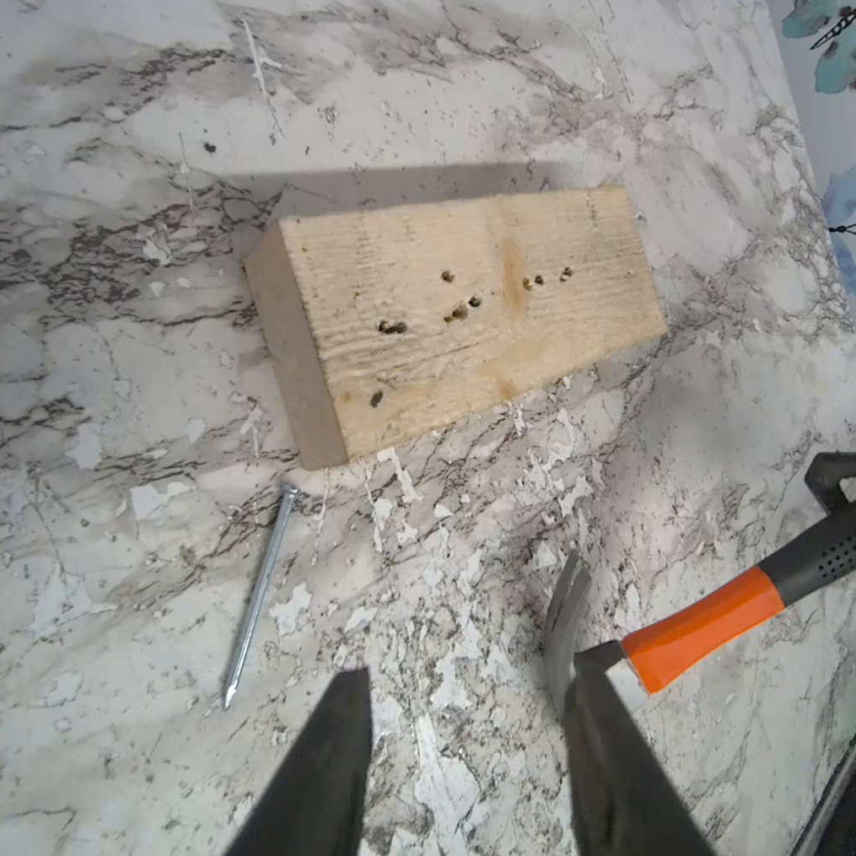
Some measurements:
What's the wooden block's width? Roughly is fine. 0.08 m
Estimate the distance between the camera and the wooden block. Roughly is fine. 0.21 m
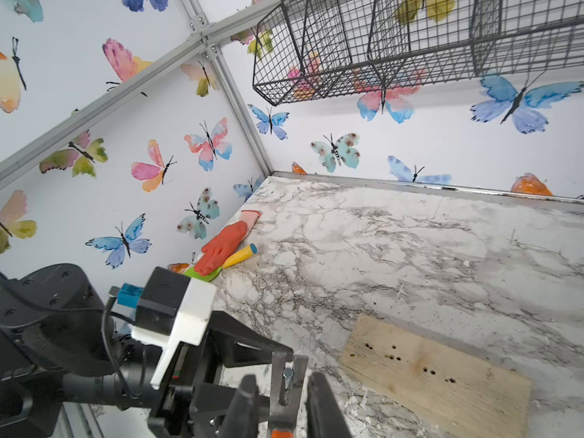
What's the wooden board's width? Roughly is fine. 0.09 m
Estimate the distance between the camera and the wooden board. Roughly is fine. 0.32 m
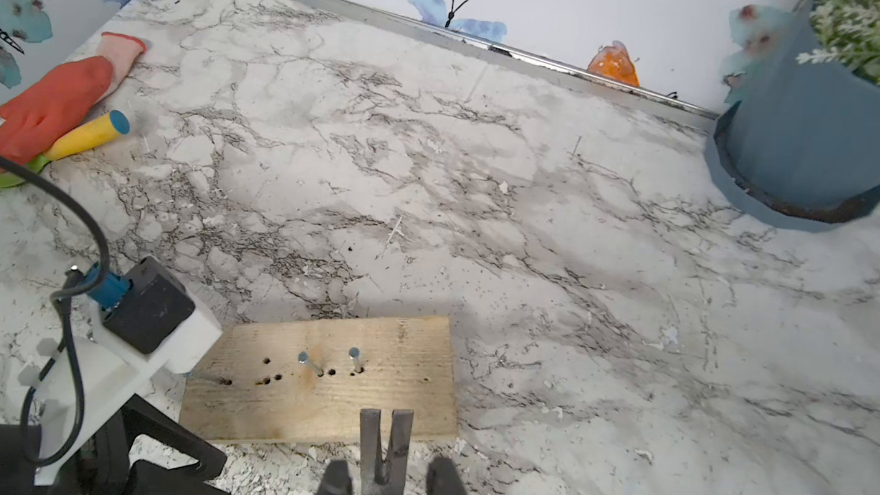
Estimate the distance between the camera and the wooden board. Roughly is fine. 0.30 m
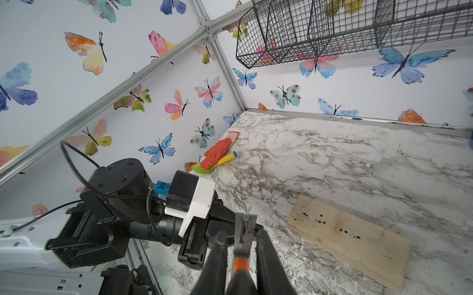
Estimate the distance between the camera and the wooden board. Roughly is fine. 0.30 m
